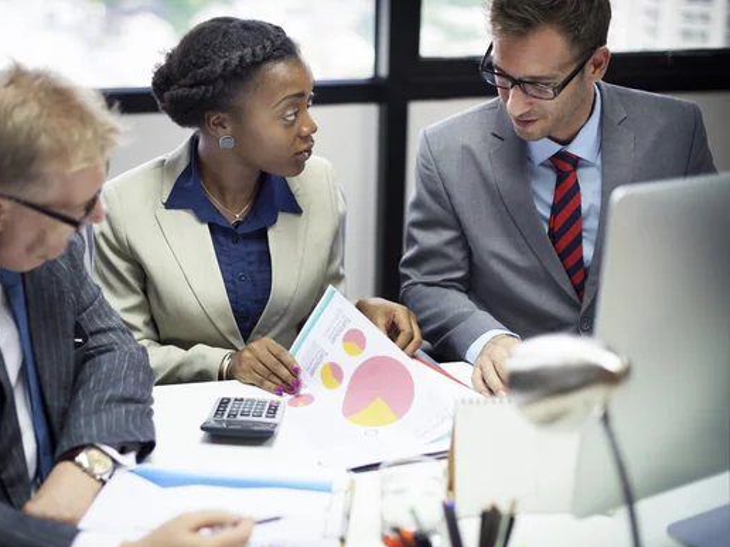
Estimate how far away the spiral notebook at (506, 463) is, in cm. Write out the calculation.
Edge pixels: (449, 456), (578, 456)
Actual size ≈ 17.2 cm
Size in the image = 578 - 449 = 129 px
Focal length ≈ 880 px
Depth = focal length * actual size / size in the image = 880 * 17.2 / 129 = 117.3 cm
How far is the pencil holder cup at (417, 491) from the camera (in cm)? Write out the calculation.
Edge pixels: (428, 457), (429, 533)
Actual size ≈ 9.9 cm
Size in the image = sqrt((429 - 428)^2 + (533 - 457)^2) = 76 px
Depth = focal length * actual size / size in the image = 880 * 9.9 / 76 = 114.6 cm
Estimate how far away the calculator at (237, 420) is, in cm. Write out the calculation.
Edge pixels: (203, 421), (279, 423)
Actual size ≈ 12.5 cm
Size in the image = sqrt((279 - 203)^2 + (423 - 421)^2) = 76 px
Depth = focal length * actual size / size in the image = 880 * 12.5 / 76 = 144.7 cm
